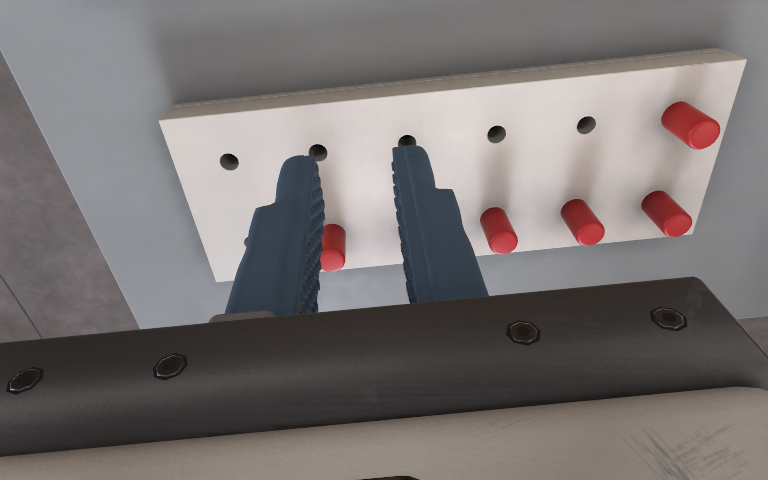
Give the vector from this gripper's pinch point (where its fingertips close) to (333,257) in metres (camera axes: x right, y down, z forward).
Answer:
(-0.012, 0.027, 0.046)

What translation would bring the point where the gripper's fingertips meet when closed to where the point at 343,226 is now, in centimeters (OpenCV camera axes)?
(-0.9, 1.4, 6.1)

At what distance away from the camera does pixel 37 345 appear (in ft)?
0.254

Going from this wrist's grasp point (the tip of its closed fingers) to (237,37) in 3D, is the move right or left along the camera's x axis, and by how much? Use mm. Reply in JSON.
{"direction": "left", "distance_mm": 48}

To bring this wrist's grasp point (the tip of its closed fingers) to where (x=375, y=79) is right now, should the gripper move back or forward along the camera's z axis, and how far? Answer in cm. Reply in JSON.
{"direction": "forward", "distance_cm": 4.3}

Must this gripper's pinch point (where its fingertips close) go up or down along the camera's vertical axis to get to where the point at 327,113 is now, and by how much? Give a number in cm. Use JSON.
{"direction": "up", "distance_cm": 2.9}

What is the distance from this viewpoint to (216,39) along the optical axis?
0.636ft

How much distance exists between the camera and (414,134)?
20.1 cm

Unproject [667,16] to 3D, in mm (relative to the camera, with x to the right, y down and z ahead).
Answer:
(111, -87, 197)

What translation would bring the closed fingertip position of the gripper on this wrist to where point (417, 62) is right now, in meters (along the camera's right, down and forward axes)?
(0.022, -0.051, 0.040)

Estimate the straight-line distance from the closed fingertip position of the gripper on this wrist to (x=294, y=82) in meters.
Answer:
0.067

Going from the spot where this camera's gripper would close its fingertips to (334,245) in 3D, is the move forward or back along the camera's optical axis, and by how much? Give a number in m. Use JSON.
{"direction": "forward", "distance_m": 0.047}

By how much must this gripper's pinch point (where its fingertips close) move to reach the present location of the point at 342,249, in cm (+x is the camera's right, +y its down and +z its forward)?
(-0.9, 2.4, 4.8)

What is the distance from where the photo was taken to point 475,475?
0.055m

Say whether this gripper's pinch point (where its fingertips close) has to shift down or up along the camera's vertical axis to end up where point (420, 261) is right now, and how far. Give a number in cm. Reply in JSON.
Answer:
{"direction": "down", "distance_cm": 2.4}

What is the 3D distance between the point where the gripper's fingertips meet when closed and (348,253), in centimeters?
7.5

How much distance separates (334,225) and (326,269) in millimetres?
21

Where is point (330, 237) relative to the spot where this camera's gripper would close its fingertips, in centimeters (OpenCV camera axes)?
(-1.4, 1.9, 5.1)
